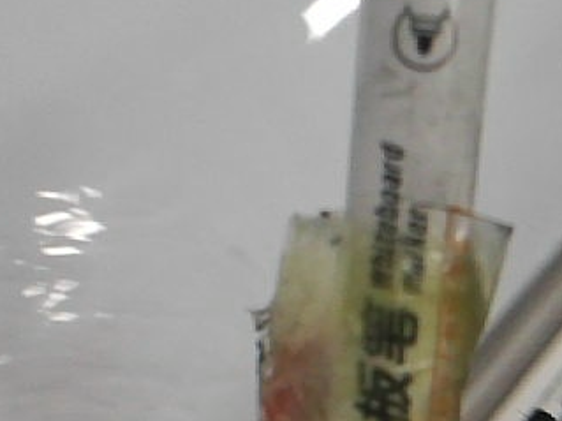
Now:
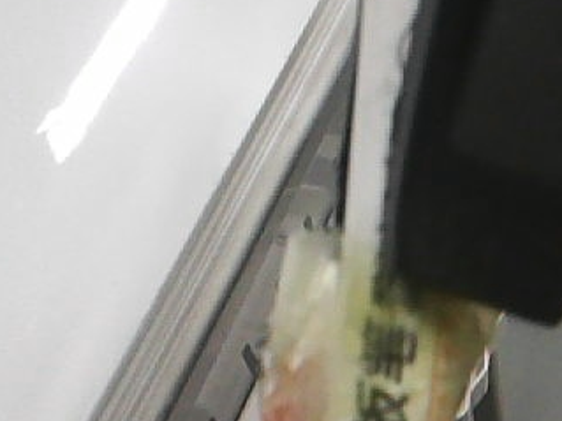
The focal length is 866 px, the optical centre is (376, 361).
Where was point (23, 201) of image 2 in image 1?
hidden
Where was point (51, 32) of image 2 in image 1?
out of view
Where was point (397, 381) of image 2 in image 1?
moved
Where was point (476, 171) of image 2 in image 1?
moved
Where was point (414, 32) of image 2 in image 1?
moved
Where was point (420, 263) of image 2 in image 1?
moved
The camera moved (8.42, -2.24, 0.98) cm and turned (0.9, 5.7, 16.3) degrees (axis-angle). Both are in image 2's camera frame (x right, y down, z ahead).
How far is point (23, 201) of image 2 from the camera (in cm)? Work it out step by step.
In image 1: hidden, so can't triangulate
Depth: about 24.1 cm
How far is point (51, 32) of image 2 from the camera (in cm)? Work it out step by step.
In image 1: out of view, so can't triangulate
Depth: about 25.6 cm
